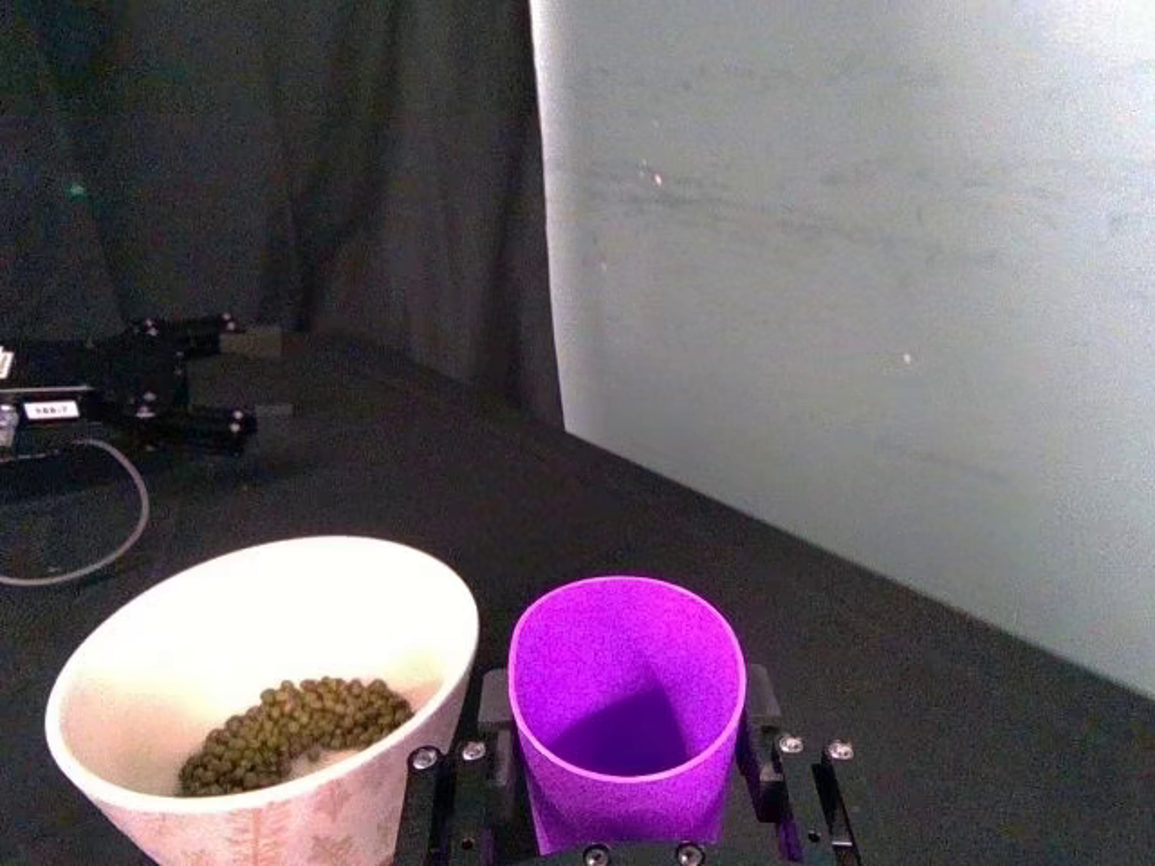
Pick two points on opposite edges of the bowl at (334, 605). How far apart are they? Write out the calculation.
True size: about 12.5 cm
Opposite edges: (49, 700), (462, 700)
Size in pixels = 462 - 49 = 413 px
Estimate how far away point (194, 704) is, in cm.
27.3
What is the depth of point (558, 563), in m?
0.427
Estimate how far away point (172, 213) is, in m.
0.741
